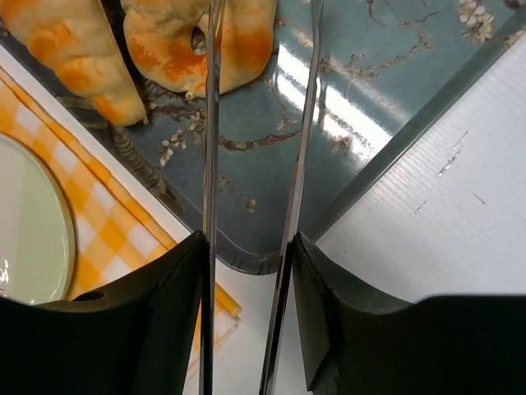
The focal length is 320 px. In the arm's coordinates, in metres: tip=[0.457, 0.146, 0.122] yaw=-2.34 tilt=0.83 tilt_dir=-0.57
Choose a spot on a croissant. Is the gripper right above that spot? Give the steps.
Croissant: at (66, 33)
Where the gripper would land: (282, 214)
Gap right in the image ≈ -0.132 m
Gap up in the image ≈ 0.120 m
Image right, in the arm's axes = (cos(yaw), sin(yaw)) = (cos(-2.34), sin(-2.34)) = (-0.696, -0.718)
Image up, in the arm's axes = (-sin(yaw), cos(yaw)) = (0.718, -0.696)
Move = gap right × image right + gap up × image up = -0.132 × (-0.696, -0.718) + 0.120 × (0.718, -0.696) = (0.178, 0.011) m
New position = tip + move = (0.457, 0.146) + (0.178, 0.011) = (0.635, 0.157) m
Distance to move = √(0.178² + 0.011²) = 0.178 m
Lined up (within 0.02 m)? 0.178 ≥ 0.02, so no
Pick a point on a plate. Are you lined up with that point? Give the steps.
Plate: at (37, 236)
Where the gripper would land: (282, 214)
Gap right in the image ≈ -0.230 m
Gap up in the image ≈ -0.027 m
Image right, in the arm's axes = (cos(yaw), sin(yaw)) = (cos(-2.34), sin(-2.34)) = (-0.696, -0.718)
Image up, in the arm's axes = (-sin(yaw), cos(yaw)) = (0.718, -0.696)
Move = gap right × image right + gap up × image up = -0.230 × (-0.696, -0.718) + (-0.027) × (0.718, -0.696) = (0.141, 0.184) m
New position = tip + move = (0.457, 0.146) + (0.141, 0.184) = (0.598, 0.330) m
Distance to move = √(0.141² + 0.184²) = 0.232 m
Lined up (within 0.02 m)? 0.232 ≥ 0.02, so no
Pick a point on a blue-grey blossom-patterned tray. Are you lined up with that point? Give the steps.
Blue-grey blossom-patterned tray: at (403, 58)
Where the gripper would land: (282, 214)
Gap right in the image ≈ 0.082 m
Gap up in the image ≈ 0.110 m
Image right, in the arm's axes = (cos(yaw), sin(yaw)) = (cos(-2.34), sin(-2.34)) = (-0.696, -0.718)
Image up, in the arm's axes = (-sin(yaw), cos(yaw)) = (0.718, -0.696)
Move = gap right × image right + gap up × image up = 0.082 × (-0.696, -0.718) + 0.110 × (0.718, -0.696) = (0.022, -0.135) m
New position = tip + move = (0.457, 0.146) + (0.022, -0.135) = (0.479, 0.011) m
Distance to move = √(0.022² + (-0.135)²) = 0.137 m
Lined up (within 0.02 m)? 0.137 ≥ 0.02, so no
